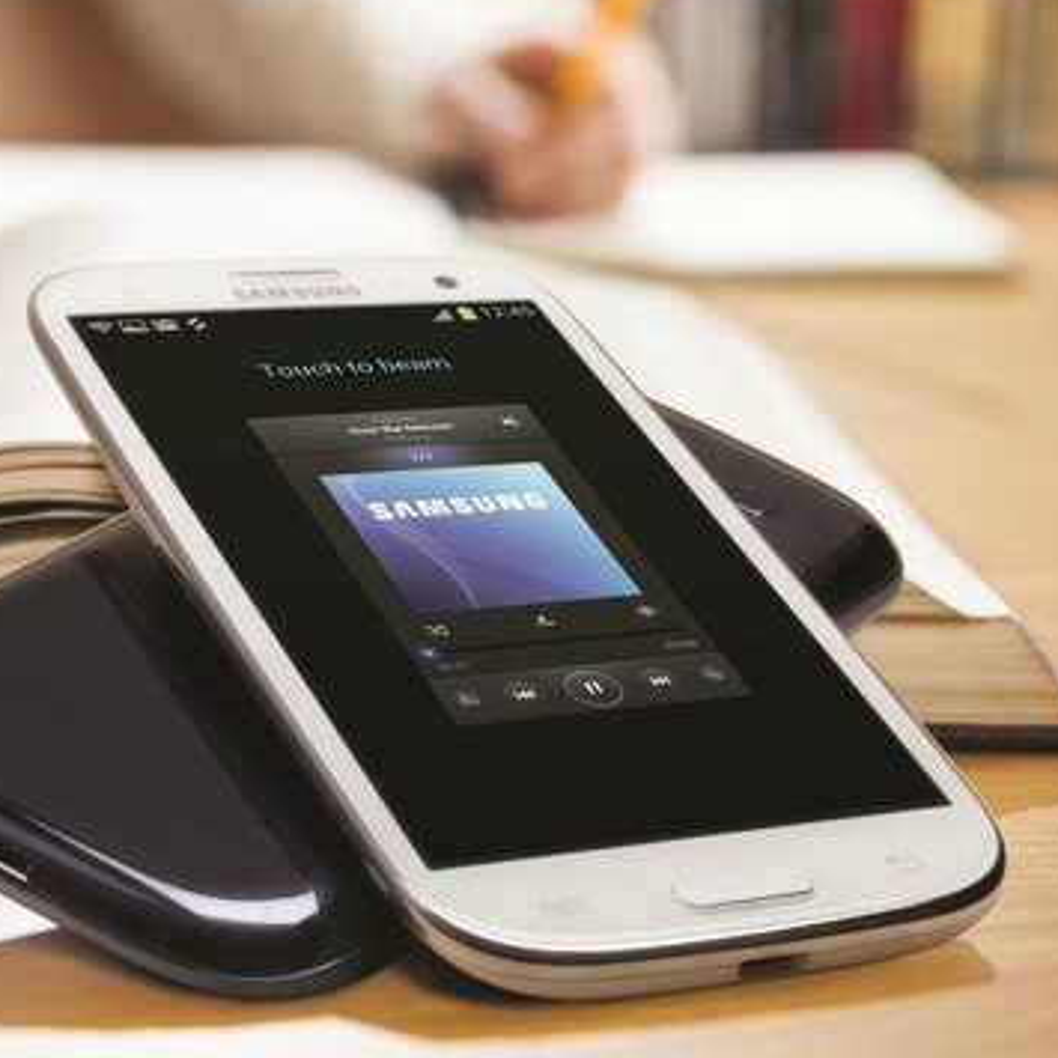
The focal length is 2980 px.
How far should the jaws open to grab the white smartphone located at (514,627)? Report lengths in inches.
2.7 in
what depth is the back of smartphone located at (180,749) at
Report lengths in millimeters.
393 mm
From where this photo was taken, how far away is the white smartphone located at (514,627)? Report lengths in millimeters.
403 mm
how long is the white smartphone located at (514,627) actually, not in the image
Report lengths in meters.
0.143 m
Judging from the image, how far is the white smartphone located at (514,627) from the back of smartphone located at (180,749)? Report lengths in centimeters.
4.8 cm
